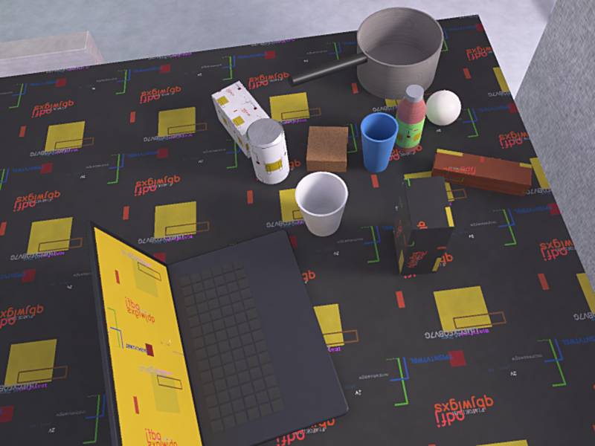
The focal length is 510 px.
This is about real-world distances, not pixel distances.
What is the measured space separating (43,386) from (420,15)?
98.6 centimetres

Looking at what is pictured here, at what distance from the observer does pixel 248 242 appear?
0.909 m

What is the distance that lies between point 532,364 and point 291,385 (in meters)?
0.373

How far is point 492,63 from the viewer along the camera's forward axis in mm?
1088

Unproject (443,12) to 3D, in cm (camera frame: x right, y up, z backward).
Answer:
(61.3, 88.4, -213.7)

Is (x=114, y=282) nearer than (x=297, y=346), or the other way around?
(x=114, y=282)

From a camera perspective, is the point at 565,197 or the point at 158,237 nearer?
the point at 158,237

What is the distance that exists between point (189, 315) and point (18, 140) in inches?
22.66

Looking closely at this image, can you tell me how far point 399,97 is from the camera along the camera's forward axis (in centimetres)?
105.2

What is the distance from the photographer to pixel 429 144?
998 mm

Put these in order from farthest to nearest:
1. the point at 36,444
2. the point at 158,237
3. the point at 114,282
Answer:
the point at 158,237, the point at 36,444, the point at 114,282

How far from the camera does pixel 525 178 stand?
2.952ft

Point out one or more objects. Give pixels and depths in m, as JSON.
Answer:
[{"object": "pot", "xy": [389, 46], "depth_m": 1.129}, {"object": "box", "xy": [237, 112], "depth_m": 0.977}, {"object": "bottle", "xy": [410, 119], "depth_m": 0.908}, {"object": "ball", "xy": [442, 108], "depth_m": 0.965}]

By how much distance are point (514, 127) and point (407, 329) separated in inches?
18.63

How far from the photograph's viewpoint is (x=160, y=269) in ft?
2.834

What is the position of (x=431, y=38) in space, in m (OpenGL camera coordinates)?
(0.280, 0.385, -1.063)

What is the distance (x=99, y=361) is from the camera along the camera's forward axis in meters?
0.836

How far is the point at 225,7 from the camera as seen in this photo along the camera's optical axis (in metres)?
2.252
